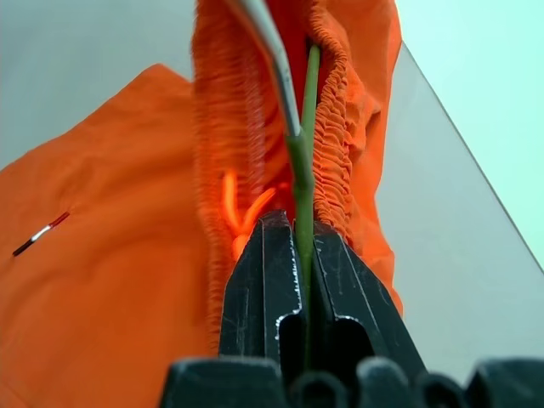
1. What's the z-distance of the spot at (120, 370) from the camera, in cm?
18
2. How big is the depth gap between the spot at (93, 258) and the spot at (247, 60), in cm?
7
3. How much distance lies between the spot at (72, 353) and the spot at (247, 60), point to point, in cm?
17
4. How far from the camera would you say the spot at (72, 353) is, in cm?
17
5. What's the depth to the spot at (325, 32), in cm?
11
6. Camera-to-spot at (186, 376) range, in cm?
5
